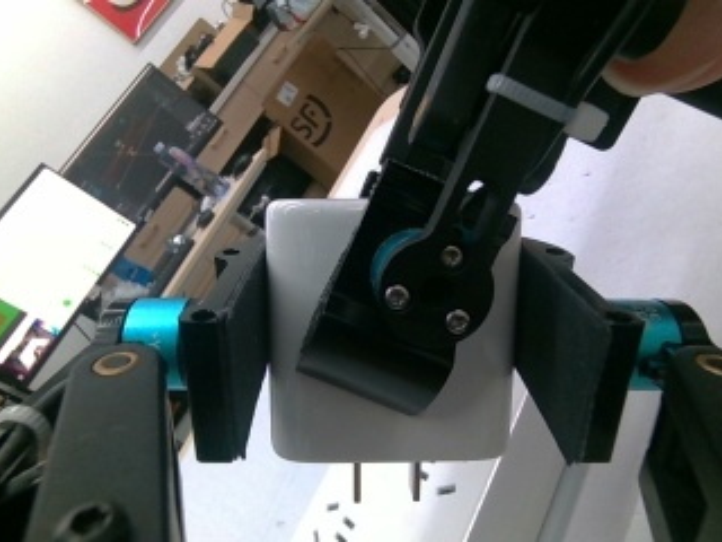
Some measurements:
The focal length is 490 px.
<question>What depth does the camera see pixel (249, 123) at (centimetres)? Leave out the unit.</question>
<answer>247.5</answer>
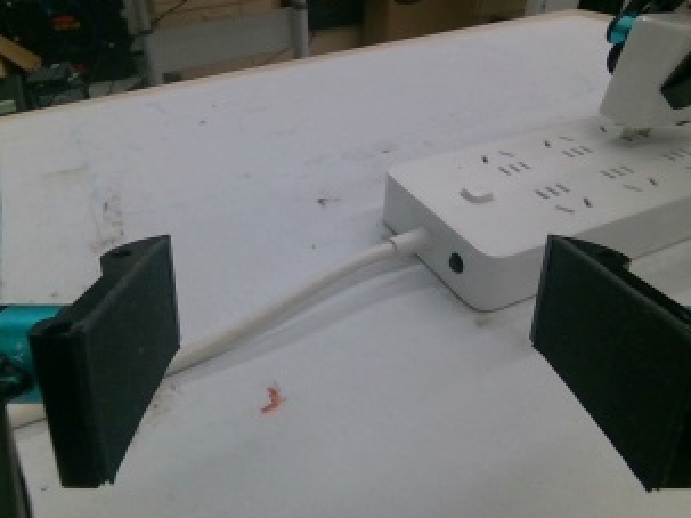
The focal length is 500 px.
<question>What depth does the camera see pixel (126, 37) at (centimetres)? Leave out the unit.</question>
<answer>234.3</answer>
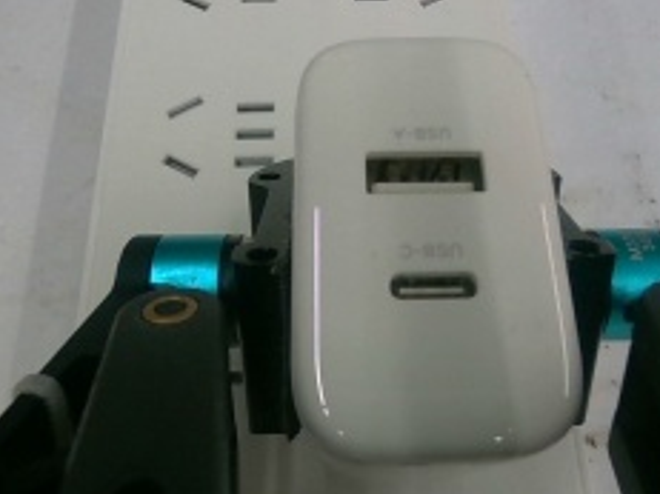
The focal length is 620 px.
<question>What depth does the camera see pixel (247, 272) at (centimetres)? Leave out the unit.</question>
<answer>8.1</answer>
